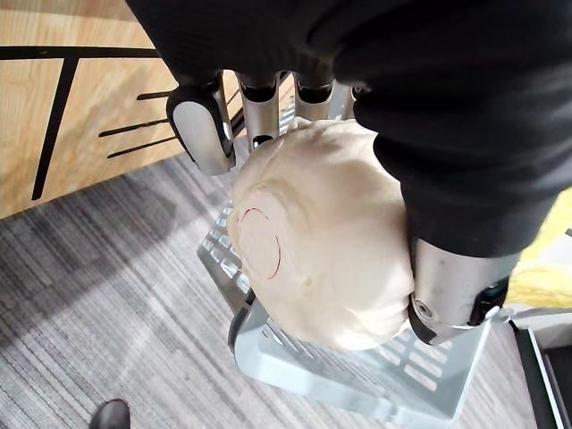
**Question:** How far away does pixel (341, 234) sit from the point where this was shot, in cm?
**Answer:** 8.8 cm or so.

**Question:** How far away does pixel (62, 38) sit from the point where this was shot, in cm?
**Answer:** 23.0 cm or so.

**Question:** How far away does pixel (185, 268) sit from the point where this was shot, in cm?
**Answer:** 75.3 cm or so.

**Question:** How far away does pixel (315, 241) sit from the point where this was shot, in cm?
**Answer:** 9.3 cm or so.

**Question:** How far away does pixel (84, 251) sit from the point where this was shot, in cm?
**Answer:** 61.6 cm or so.

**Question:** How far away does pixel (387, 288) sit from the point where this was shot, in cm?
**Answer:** 8.5 cm or so.

